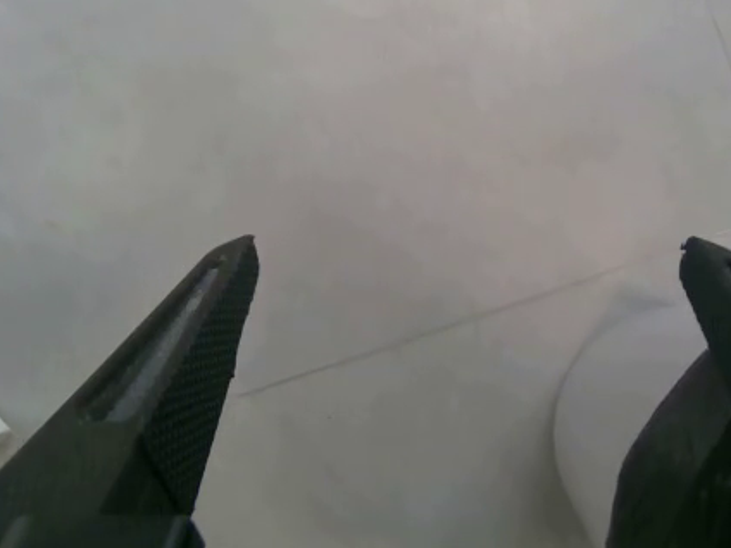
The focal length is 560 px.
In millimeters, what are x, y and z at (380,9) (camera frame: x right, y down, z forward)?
(13, -221, 468)

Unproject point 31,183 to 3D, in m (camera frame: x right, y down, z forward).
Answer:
(-0.264, -0.072, 0.477)

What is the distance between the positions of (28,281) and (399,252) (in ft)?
0.96

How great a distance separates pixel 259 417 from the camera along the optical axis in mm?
448

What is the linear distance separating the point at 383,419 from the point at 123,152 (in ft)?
0.98

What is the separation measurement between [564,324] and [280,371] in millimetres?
229

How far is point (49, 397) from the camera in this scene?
0.47 meters

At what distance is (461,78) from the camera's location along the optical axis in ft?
1.52

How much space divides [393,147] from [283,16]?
0.14m

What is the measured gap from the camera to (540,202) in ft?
1.50

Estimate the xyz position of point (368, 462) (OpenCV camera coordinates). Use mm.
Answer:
(3, 146, 438)

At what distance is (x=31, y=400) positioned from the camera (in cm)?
46.8

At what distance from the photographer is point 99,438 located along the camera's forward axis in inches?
4.05

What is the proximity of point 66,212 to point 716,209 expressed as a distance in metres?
0.54

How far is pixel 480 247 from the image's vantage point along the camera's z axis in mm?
451

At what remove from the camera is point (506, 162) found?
46.0 cm

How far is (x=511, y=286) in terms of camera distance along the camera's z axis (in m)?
0.45

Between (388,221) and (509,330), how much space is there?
13.0 centimetres
